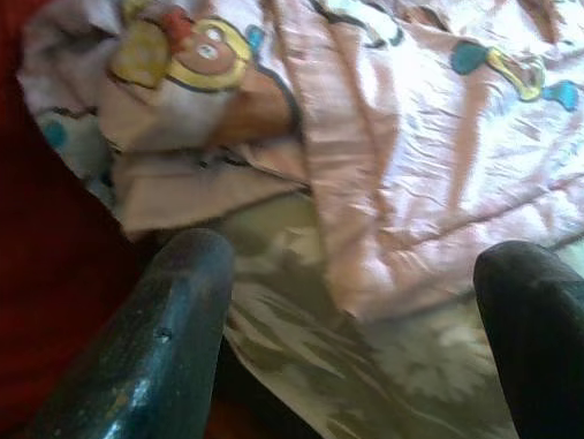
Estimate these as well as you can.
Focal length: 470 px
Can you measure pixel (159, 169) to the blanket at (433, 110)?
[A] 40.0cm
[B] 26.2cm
B
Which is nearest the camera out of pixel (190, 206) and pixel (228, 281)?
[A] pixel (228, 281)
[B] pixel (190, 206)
A
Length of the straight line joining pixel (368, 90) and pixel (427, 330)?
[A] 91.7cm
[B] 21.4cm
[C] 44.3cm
B
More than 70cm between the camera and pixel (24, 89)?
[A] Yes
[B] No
B
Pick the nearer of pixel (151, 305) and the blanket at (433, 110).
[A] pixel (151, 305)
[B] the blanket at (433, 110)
A
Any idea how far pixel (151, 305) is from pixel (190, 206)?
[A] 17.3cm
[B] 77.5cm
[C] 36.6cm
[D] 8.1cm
C
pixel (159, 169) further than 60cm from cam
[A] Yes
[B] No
B
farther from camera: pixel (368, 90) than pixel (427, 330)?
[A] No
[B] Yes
B
